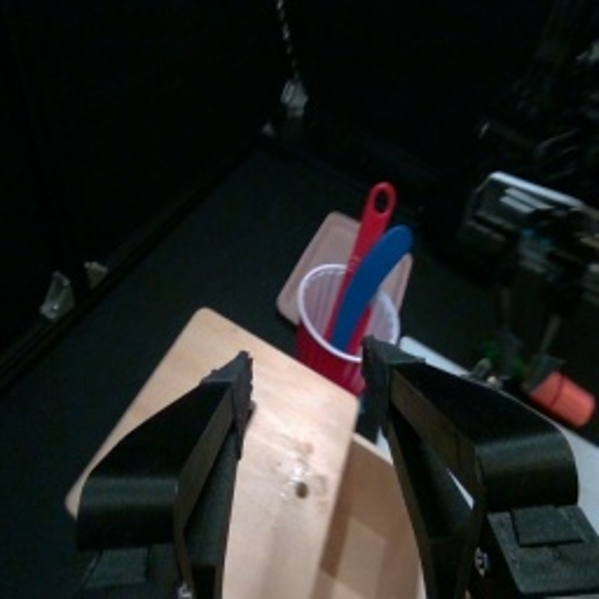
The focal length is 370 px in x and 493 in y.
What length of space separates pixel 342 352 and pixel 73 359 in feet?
0.973

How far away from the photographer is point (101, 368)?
40.4cm

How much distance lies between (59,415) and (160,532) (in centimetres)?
37.9

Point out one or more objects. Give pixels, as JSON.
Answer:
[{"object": "wooden box", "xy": [274, 469]}]

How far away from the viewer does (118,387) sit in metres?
0.394

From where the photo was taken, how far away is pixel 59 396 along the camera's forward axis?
0.376m

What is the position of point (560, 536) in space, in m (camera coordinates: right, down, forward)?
(0.042, 0.029, 0.058)

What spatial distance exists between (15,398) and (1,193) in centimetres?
15.4

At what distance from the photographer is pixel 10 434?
1.137ft

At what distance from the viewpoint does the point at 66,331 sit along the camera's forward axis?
418 mm

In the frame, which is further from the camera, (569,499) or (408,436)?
(408,436)

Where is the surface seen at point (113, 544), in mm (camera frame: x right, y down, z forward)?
(-31, 31, 61)

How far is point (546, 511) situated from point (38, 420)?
42.8 centimetres

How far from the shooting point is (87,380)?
393 millimetres

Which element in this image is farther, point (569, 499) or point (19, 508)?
point (19, 508)

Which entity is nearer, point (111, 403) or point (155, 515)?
point (155, 515)

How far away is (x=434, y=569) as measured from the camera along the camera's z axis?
88 millimetres

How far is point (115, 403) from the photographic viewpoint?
383 mm
